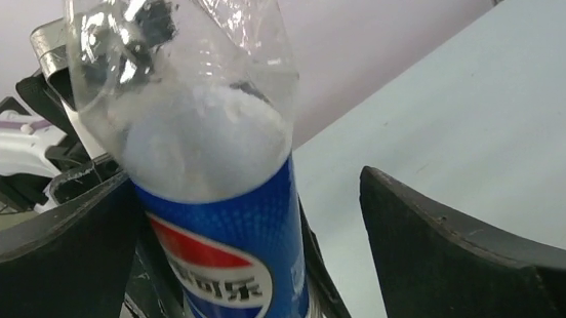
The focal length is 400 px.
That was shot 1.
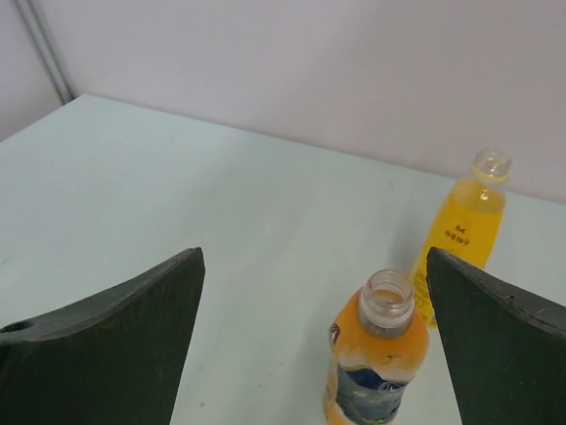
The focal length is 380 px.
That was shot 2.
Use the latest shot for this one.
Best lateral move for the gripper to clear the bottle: left.
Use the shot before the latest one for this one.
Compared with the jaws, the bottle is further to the left in the image.
